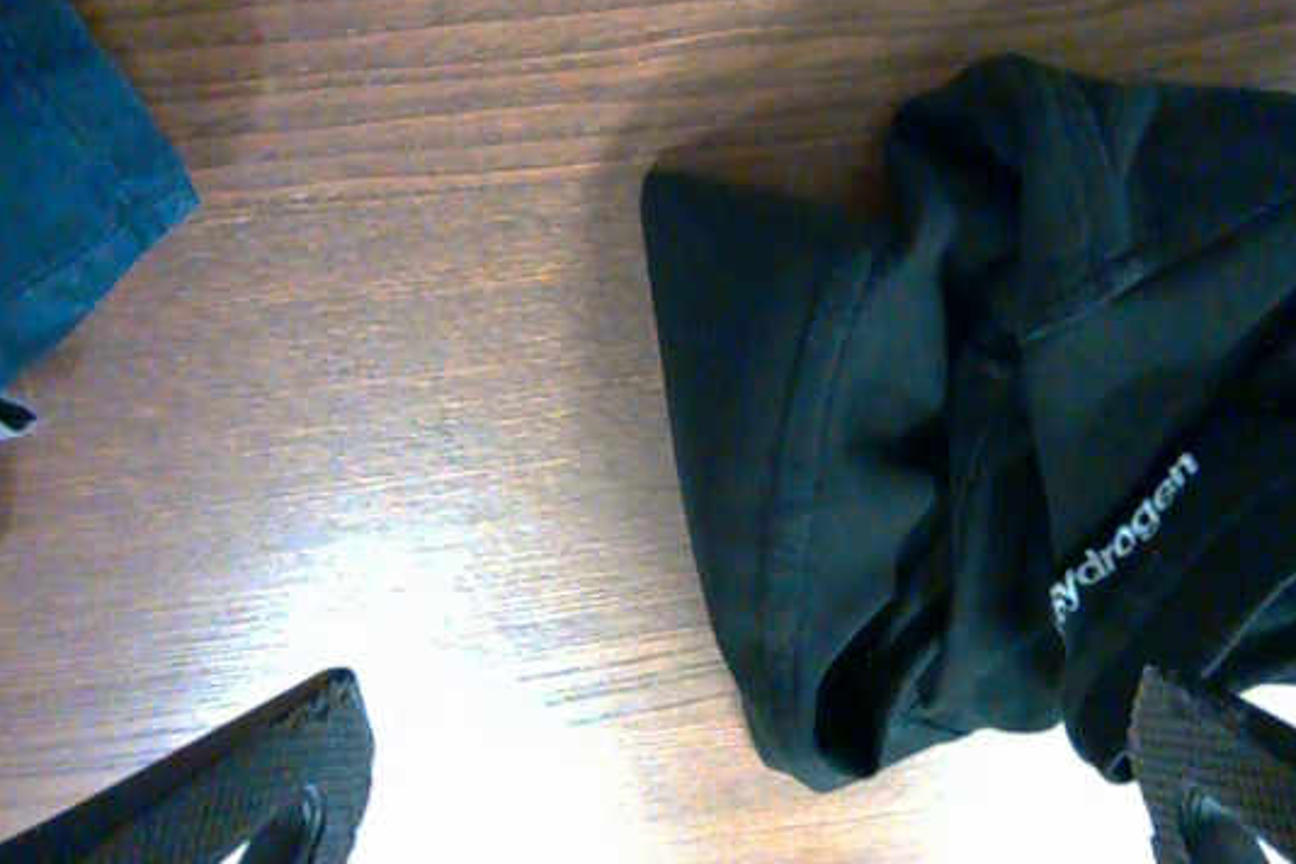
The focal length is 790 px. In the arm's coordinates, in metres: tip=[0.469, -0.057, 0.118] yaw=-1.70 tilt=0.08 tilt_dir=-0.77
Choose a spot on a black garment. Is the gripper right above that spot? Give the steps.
Black garment: at (1103, 416)
Where the gripper would land: (733, 421)
Offset right in the image ≈ 0.080 m
Offset up in the image ≈ 0.005 m
Image right, in the arm's axes = (cos(yaw), sin(yaw)) = (cos(-1.70), sin(-1.70)) = (-0.129, -0.992)
Image up, in the arm's axes = (-sin(yaw), cos(yaw)) = (0.992, -0.129)
Move = offset right * image right + offset up * image up = 0.080 * (-0.129, -0.992) + 0.005 * (0.992, -0.129) = (-0.005, -0.080) m
New position = tip + move = (0.469, -0.057) + (-0.005, -0.080) = (0.464, -0.137) m
Distance to move = sqrt((-0.005)^2 + (-0.080)^2) = 0.080 m
Lined up (within 0.02 m)? 0.080 >= 0.02, so no
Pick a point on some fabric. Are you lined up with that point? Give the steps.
Fabric: at (83, 183)
Where the gripper would land: (733, 421)
Offset right in the image ≈ -0.124 m
Offset up in the image ≈ 0.052 m
Image right, in the arm's axes = (cos(yaw), sin(yaw)) = (cos(-1.70), sin(-1.70)) = (-0.129, -0.992)
Image up, in the arm's axes = (-sin(yaw), cos(yaw)) = (0.992, -0.129)
Move = offset right * image right + offset up * image up = -0.124 * (-0.129, -0.992) + 0.052 * (0.992, -0.129) = (0.068, 0.116) m
New position = tip + move = (0.469, -0.057) + (0.068, 0.116) = (0.537, 0.059) m
Distance to move = sqrt(0.068^2 + 0.116^2) = 0.134 m
Lined up (within 0.02 m)? 0.134 >= 0.02, so no
